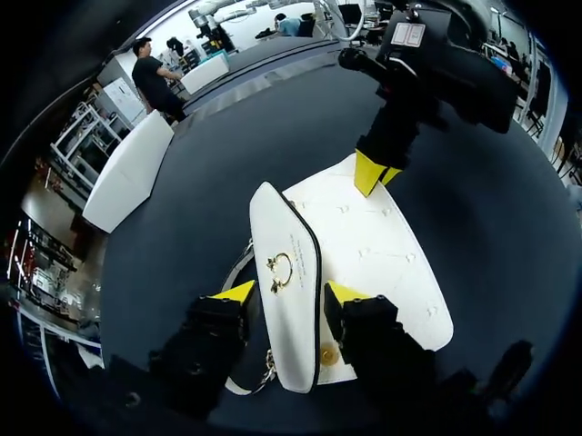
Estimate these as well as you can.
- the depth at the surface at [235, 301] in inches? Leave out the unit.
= 3.4
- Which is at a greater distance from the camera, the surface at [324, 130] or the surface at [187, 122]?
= surface at [187, 122]
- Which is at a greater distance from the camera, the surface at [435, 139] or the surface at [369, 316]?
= surface at [435, 139]
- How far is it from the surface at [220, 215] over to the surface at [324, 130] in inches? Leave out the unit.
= 9.4
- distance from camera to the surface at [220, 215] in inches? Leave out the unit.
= 11.9
